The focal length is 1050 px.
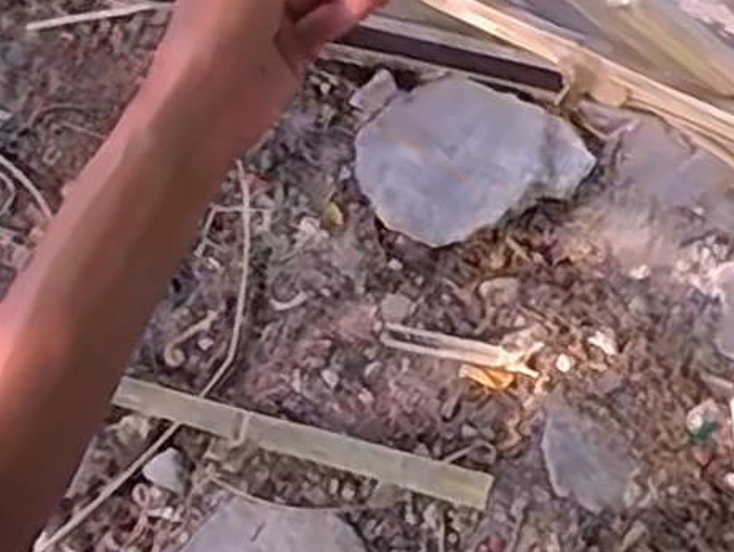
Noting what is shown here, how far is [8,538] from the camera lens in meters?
0.525

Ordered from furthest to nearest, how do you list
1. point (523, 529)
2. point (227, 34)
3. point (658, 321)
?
point (658, 321) → point (523, 529) → point (227, 34)

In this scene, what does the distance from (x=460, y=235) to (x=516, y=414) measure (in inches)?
7.34

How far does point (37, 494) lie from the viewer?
521 millimetres

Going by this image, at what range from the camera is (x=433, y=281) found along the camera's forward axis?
3.383 ft

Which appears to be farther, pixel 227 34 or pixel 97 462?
pixel 97 462

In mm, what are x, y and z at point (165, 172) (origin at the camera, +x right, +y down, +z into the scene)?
(-90, -47, 480)

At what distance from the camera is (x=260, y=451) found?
97.1cm

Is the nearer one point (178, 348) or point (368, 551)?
point (368, 551)

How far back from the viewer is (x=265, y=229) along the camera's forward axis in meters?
1.084

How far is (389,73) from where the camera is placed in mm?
1153

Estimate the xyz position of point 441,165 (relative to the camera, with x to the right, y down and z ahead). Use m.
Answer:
(0.077, -0.113, 1.068)

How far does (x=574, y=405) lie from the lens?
0.954 m

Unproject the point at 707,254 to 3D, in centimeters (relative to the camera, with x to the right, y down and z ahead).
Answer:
(34.0, -2.1, 102.6)

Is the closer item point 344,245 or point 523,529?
point 523,529

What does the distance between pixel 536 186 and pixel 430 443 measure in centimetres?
28.3

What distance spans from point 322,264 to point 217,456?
0.211m

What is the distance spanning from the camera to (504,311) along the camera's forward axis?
1.012 m

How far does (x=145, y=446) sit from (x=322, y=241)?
0.258 metres

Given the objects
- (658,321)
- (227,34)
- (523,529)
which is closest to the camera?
(227,34)

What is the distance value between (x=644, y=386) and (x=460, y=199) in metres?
0.256

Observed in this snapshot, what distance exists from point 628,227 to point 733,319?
0.529 ft

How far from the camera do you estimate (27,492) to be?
20.35 inches
